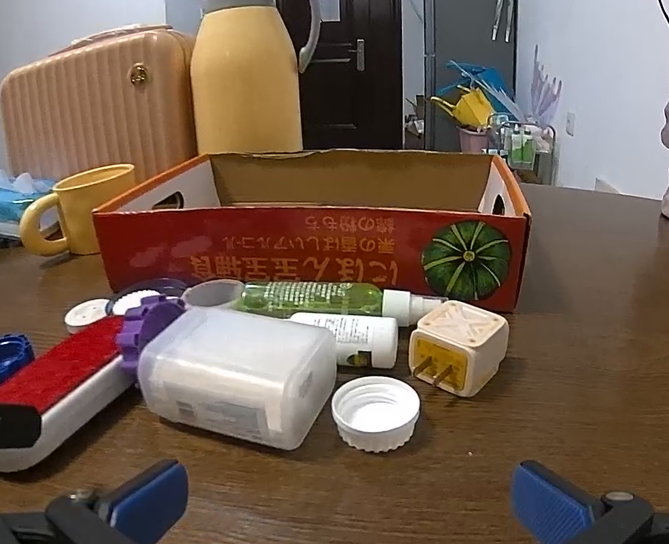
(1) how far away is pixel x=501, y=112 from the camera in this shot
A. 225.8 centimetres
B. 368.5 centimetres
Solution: A. 225.8 centimetres
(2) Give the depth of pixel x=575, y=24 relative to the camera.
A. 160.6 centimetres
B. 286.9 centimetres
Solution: A. 160.6 centimetres
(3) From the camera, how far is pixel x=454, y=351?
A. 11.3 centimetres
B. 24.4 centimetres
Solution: B. 24.4 centimetres
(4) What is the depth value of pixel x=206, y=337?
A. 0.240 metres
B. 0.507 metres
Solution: A. 0.240 metres
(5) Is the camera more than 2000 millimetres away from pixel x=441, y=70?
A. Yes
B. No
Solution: A. Yes
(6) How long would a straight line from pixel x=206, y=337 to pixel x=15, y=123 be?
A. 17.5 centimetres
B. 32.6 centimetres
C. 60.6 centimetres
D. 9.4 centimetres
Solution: C. 60.6 centimetres
